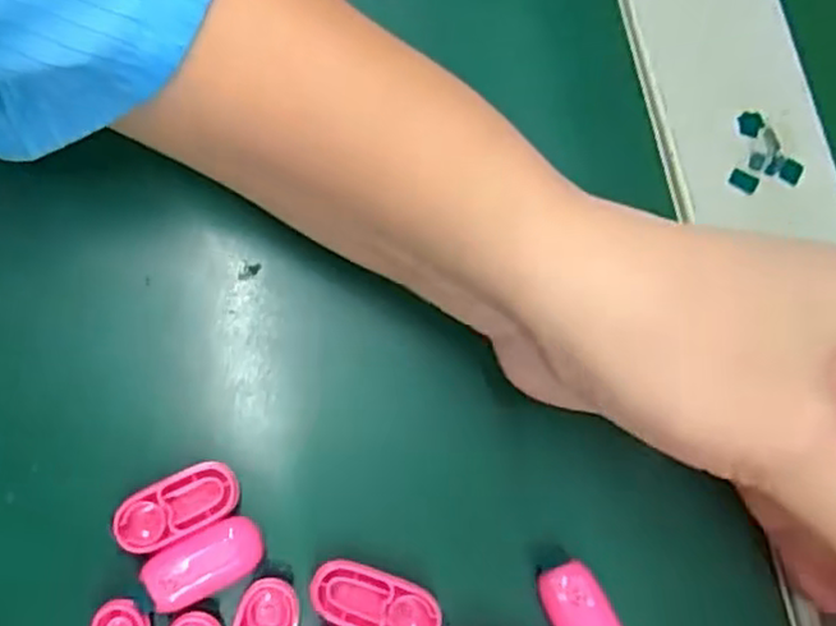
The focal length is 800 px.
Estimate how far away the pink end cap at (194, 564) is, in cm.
21.1
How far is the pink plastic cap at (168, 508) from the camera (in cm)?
21.3
